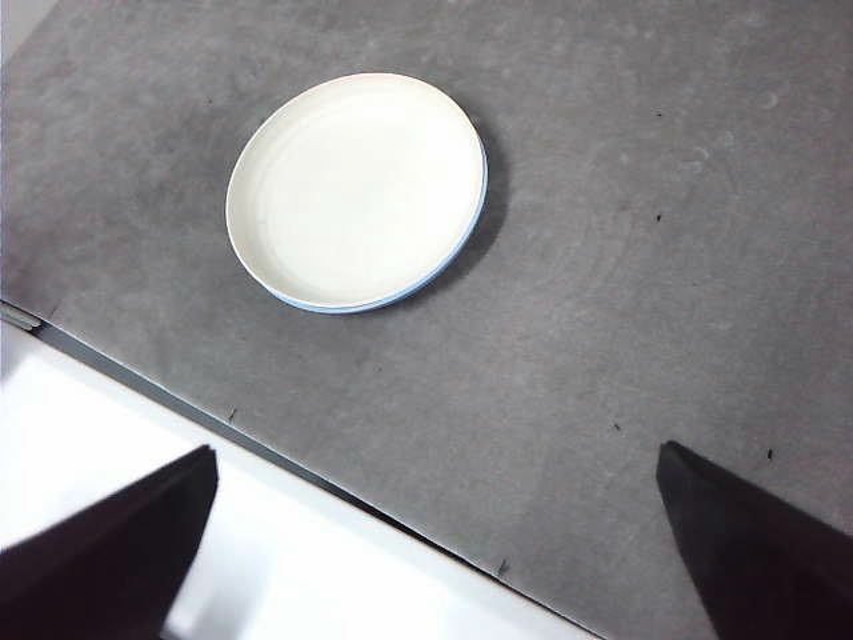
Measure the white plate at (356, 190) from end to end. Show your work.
Real size ~ 20.1 cm
Edges: (245, 267), (468, 118)
Size in pixels = sqrt((468 - 245)**2 + (267 - 118)**2) = 268 px
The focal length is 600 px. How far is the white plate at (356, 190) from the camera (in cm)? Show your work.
Depth = focal length * real size / size in pixels = 600 * 20.1 / 268 = 45.0 cm
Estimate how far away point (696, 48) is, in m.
0.46
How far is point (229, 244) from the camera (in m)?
0.51
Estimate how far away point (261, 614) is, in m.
0.37
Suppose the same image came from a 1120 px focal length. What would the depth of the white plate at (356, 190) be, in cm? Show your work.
Depth = focal length * real size / size in pixels = 1120 * 20.1 / 268 = 84.0 cm
